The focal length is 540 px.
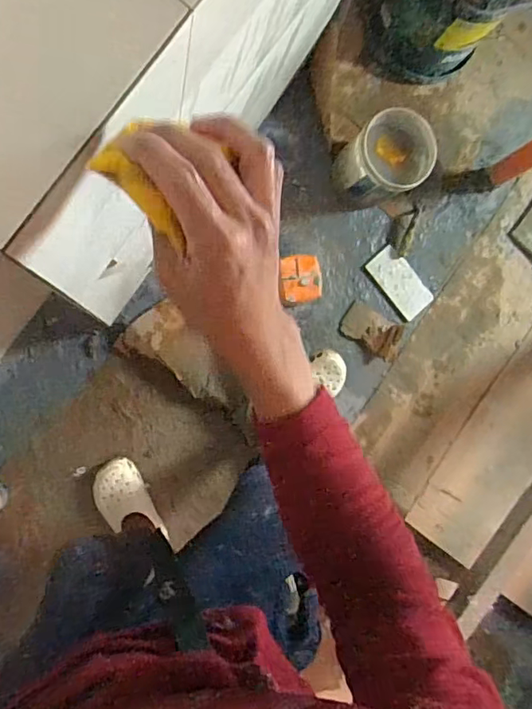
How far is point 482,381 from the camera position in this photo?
4.947 ft

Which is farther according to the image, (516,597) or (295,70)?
(516,597)

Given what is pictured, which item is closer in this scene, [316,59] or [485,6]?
[485,6]

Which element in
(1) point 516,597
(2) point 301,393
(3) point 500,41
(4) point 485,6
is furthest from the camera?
(1) point 516,597

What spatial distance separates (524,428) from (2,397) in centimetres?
138.3

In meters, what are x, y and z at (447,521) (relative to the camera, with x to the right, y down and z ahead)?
(0.487, 0.448, 1.451)

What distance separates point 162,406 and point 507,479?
3.202ft

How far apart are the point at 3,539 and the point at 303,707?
1.13 metres

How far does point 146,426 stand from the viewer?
1.33 meters

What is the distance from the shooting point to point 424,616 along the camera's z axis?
13.91 inches

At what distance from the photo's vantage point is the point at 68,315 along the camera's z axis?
4.138 ft

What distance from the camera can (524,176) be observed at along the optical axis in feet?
4.94

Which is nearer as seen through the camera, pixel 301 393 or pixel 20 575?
pixel 301 393

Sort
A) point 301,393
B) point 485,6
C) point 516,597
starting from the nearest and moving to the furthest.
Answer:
point 301,393
point 485,6
point 516,597

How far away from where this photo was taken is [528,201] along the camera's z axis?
152.1cm

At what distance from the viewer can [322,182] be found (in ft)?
4.48

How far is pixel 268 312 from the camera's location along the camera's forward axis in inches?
13.88

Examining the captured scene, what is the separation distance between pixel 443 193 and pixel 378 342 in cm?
44.2

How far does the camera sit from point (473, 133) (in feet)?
4.94

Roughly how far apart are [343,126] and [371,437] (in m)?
0.80

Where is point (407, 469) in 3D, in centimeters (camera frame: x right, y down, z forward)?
(37.6, 30.5, 143.6)

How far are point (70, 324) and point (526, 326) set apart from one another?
123.1 cm

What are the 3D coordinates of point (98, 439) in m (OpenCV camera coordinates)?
(-0.407, 0.204, 1.314)
